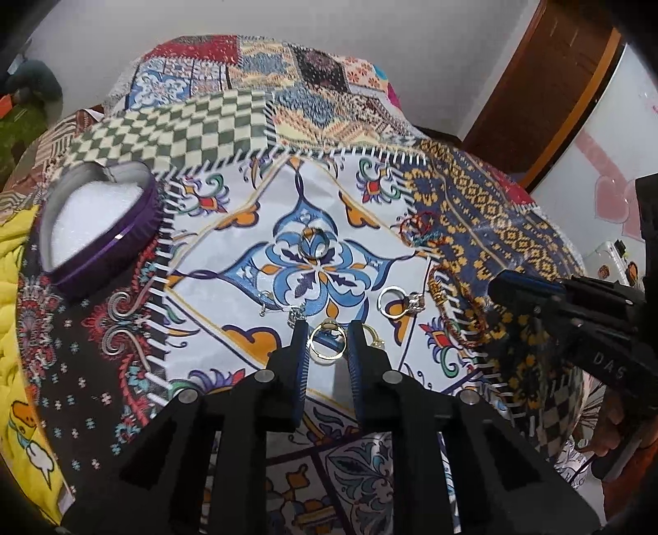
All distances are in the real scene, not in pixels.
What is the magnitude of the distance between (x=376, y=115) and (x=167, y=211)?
1.789 feet

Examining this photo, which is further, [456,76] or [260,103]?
[456,76]

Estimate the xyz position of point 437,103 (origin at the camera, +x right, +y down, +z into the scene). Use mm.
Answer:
(849, -1273, 1570)

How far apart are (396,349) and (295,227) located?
0.340 feet

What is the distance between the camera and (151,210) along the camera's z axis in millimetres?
130

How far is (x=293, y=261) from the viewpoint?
158mm

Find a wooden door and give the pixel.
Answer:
(535,82)

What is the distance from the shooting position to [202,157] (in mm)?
177

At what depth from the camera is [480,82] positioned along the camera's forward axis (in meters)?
1.38

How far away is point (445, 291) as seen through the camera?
18.3 centimetres

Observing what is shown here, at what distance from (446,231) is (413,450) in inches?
8.60

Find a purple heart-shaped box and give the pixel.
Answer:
(99, 224)

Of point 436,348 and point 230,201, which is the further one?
point 230,201

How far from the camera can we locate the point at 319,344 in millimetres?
133

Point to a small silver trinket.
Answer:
[294, 315]

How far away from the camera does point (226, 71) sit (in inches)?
15.93

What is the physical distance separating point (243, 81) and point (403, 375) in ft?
1.83

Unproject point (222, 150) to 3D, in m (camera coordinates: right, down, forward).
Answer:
(-0.089, -0.095, 0.180)

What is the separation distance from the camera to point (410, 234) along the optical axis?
0.21 metres

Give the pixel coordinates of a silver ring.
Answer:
(313,243)

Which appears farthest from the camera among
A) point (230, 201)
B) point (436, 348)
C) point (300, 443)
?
point (230, 201)

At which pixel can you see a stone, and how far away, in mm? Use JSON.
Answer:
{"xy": [415, 302], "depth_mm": 166}

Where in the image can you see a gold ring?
(328, 345)
